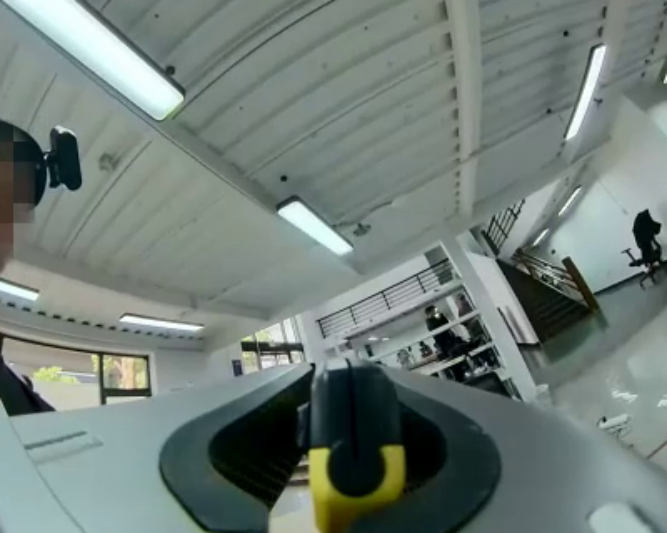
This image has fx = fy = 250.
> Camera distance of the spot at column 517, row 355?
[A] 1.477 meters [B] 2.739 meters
B
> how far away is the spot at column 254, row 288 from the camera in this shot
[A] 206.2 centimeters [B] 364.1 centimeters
B
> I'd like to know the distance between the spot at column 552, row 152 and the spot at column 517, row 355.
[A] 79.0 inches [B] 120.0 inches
B
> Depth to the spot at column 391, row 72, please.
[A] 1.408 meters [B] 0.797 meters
A
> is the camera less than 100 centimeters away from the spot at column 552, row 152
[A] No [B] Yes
A
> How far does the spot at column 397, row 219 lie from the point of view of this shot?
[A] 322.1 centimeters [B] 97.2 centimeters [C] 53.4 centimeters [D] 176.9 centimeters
A
